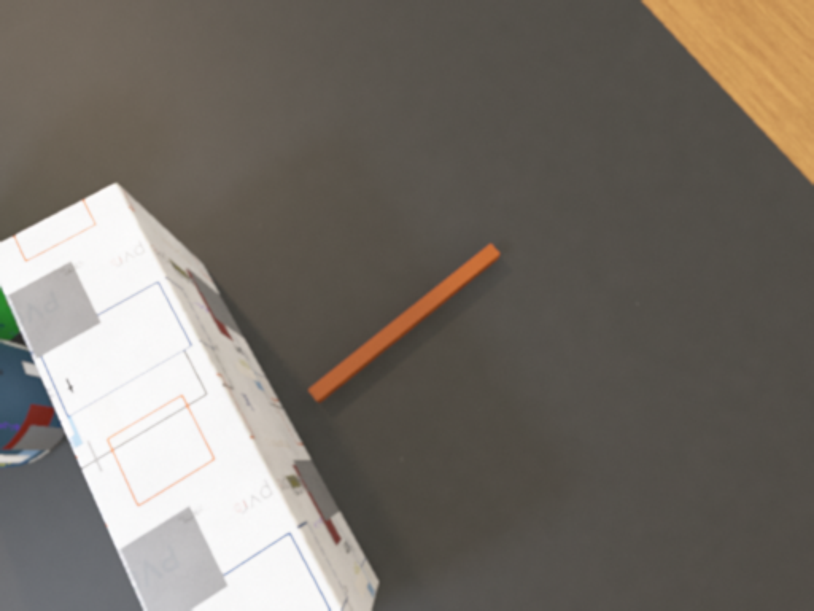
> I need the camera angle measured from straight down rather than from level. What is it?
16 deg.
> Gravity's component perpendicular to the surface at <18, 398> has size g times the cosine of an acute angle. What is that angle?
90 deg.
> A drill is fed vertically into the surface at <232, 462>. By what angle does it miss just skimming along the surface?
90 deg.
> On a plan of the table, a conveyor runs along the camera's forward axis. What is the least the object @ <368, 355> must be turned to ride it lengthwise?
52 deg.
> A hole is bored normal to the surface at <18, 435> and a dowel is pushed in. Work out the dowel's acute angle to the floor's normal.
90 deg.
